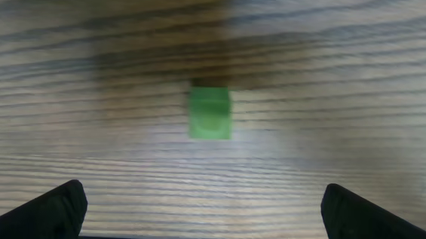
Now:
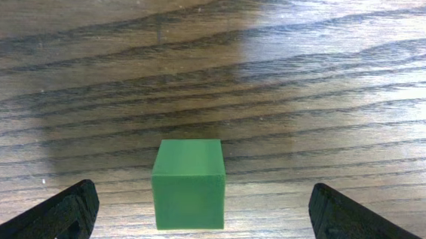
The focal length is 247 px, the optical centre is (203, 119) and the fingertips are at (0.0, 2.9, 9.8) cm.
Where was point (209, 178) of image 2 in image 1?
[222, 104]
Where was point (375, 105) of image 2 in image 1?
[330, 68]
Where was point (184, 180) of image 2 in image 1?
[207, 105]
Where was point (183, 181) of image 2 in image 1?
[207, 105]
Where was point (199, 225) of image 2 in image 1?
[214, 137]
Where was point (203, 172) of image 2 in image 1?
[218, 101]
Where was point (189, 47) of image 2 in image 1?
[213, 26]
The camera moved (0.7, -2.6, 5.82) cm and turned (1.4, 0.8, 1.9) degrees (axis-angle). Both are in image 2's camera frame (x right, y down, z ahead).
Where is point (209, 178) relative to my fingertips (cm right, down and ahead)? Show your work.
Same point in image 1: (222, 104)
Lens distortion: small
Without the rotation = (222, 104) rotated by (-1.4, -0.8, -1.9) degrees = (218, 109)
Shift in y = 109 - 178 = -69 px
Pixels from centre = 109 - 119 = -10 px
Depth = (focal length × move down - pixels from centre × move ahead) / shift = (247 × (-2.6) - (-10) × 5.82) / (-69) = (-642.2 - (-58.2)) / (-69) = -584 / (-69) = 8.5 cm
Right of the camera = (x - centre x) × depth / focal length = (209 - 203) × 8.5 / 247 = 0.2 cm
Down from the camera = (y - centre y) × depth / focal length = (178 - 119) × 8.5 / 247 = 2.0 cm
From the fingertips = (right, down, depth) - fingertips = (0.2, 2.0, 8.5) - (0.0, 2.9, 9.8) = (0.2, -0.9, -1.3) cm
If I closed now, would that point be between the fingertips? maybe
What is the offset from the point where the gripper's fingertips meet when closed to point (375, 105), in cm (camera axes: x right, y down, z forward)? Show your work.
Same point in image 1: (330, 68)
Lens distortion: small
Without the rotation = (330, 68) rotated by (-1.4, -0.8, -1.9) degrees = (323, 71)
Shift in x = 323 - 375 = -52 px
Pixels from centre = 323 - 203 = 120 px
Depth = (focal length × move right - pixels from centre × move ahead) / shift = (247 × 0.7 - 120 × 5.82) / (-52) = (172.9 - 698.4) / (-52) = -525.5 / (-52) = 10.1 cm
Right of the camera = (x - centre x) × depth / focal length = (375 - 203) × 10.1 / 247 = 7.0 cm
Down from the camera = (y - centre y) × depth / focal length = (105 - 119) × 10.1 / 247 = -0.6 cm
From the fingertips = (right, down, depth) - fingertips = (7.0, -0.6, 10.1) - (0.0, 2.9, 9.8) = (7.0, -3.5, 0.3) cm
If I closed now, would that point be between the fingertips? no
